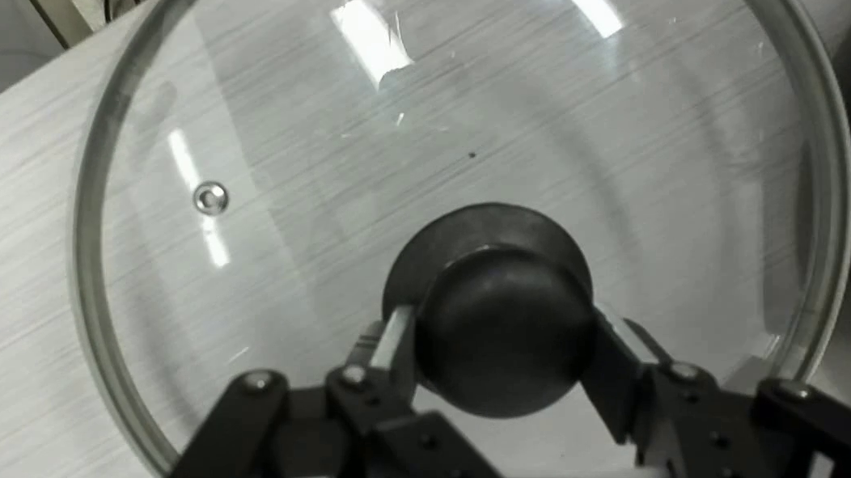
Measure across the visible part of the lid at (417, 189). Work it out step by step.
Real size: about 25.9 cm
Endpoints: (73, 241), (846, 126)
Apparent size = sqrt((846 - 73)^2 + (241 - 126)^2) = 782 px
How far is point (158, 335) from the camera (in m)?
0.27
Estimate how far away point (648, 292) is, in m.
0.28
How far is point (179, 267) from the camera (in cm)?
26.4
